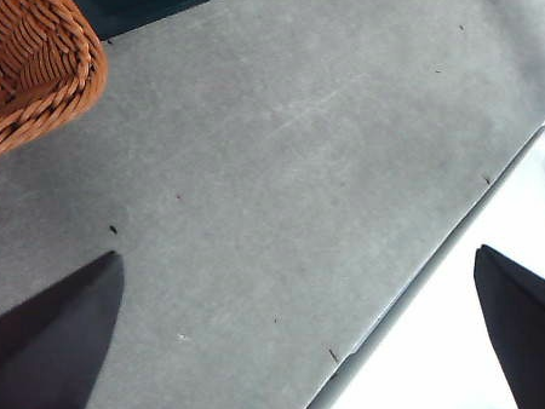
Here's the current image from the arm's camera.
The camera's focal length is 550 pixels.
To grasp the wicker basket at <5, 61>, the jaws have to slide left.
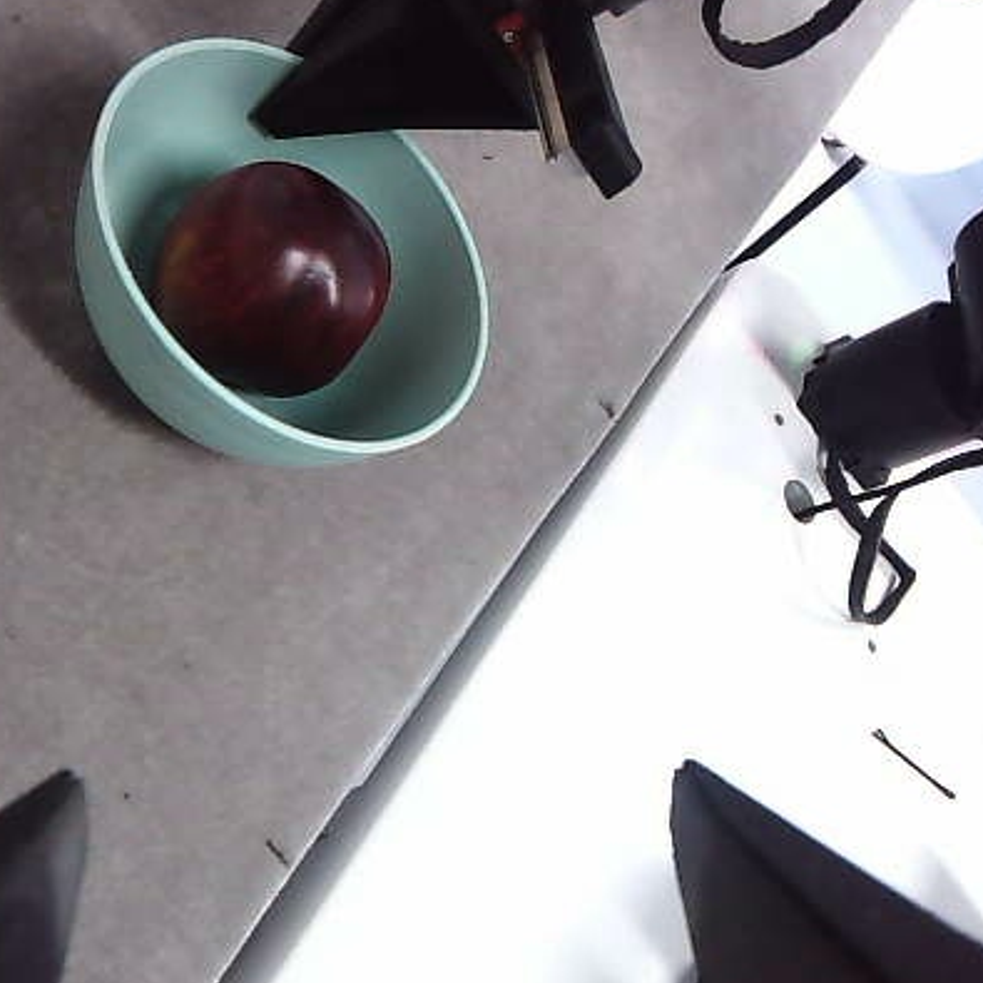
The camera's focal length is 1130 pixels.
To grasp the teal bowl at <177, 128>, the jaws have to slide left.
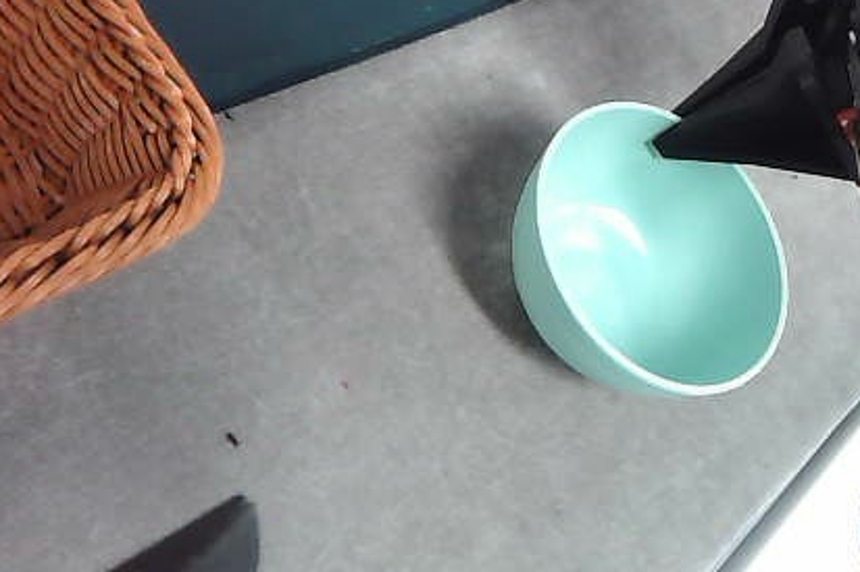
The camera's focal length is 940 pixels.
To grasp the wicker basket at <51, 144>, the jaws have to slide left.
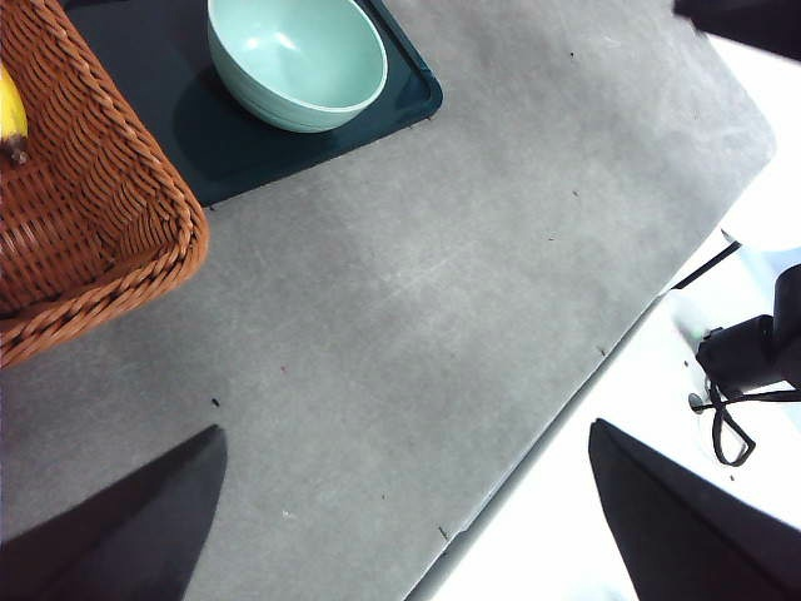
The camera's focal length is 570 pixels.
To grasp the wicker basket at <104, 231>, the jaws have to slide left.
